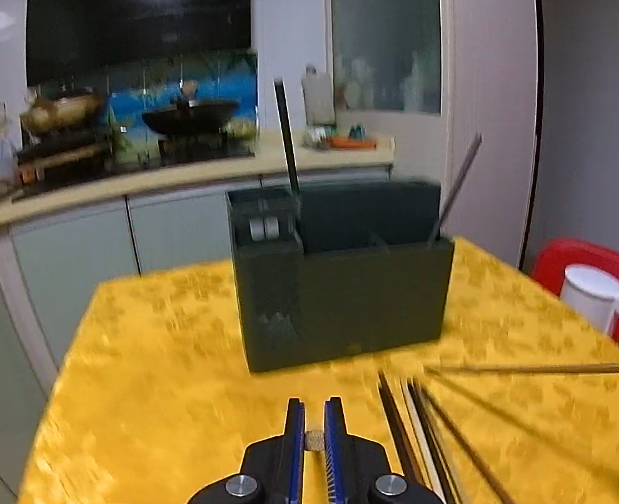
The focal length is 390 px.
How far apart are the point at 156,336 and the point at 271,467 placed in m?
0.384

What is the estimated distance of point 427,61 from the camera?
873 millimetres

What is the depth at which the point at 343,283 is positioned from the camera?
0.339 meters

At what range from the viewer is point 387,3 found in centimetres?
99.2

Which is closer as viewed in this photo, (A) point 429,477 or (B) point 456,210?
(A) point 429,477

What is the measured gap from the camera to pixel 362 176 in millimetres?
1116

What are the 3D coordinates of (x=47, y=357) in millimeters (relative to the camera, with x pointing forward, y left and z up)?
(981, 833, -297)

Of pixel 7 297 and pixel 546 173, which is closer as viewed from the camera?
pixel 7 297

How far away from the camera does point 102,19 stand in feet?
3.462

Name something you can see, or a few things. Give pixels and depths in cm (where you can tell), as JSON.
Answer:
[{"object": "light wooden chopstick", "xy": [315, 439]}, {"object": "dark green utensil holder", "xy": [347, 284], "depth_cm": 34.0}, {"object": "yellow tablecloth", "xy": [159, 377], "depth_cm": 34.9}]

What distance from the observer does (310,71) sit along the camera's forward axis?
1.466 meters

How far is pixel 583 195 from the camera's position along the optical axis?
176.7cm

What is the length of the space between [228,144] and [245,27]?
0.459m

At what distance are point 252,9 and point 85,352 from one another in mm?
1447

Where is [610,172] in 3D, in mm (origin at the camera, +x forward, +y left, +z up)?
(1560, -1574, 502)

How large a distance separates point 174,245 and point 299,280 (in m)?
0.772

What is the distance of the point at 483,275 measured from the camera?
554 mm

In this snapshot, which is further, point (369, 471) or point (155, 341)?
point (155, 341)
